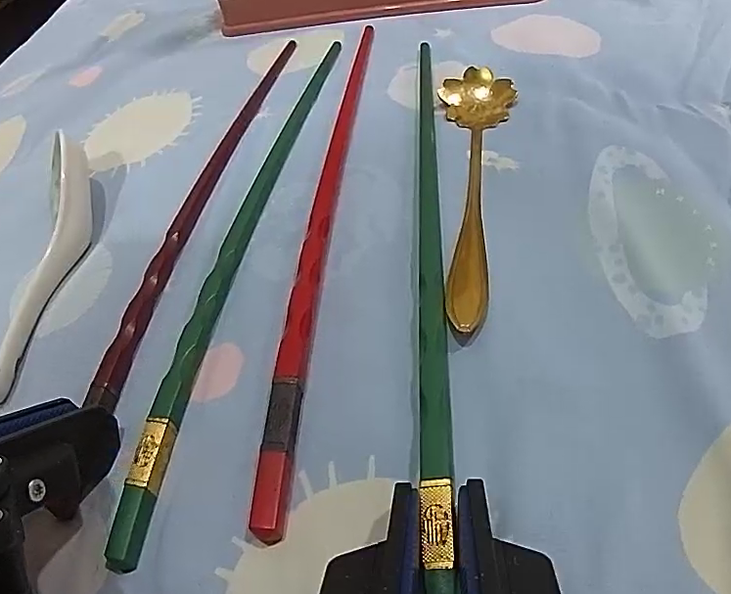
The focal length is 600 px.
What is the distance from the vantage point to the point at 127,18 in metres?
0.383

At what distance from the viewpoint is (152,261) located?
0.644 ft

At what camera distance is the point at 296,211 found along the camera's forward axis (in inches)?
7.78

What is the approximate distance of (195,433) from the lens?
14.9 centimetres

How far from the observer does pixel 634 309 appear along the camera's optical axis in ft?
0.477

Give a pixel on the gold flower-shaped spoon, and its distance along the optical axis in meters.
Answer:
(470, 205), 0.183 meters

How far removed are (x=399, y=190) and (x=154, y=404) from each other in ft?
0.328

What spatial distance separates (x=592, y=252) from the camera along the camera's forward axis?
0.160 meters

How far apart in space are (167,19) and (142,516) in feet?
1.111

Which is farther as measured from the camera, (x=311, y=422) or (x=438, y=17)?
(x=438, y=17)

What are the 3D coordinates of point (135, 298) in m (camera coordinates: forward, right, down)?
(0.185, -0.074, -0.001)

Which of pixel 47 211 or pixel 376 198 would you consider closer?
pixel 376 198

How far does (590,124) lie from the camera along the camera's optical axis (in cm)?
19.8

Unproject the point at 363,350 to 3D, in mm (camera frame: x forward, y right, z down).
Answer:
(155, -1, 14)

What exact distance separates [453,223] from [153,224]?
0.359 feet

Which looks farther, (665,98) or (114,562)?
(665,98)

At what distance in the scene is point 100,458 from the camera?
145mm

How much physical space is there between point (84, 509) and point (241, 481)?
0.153ft
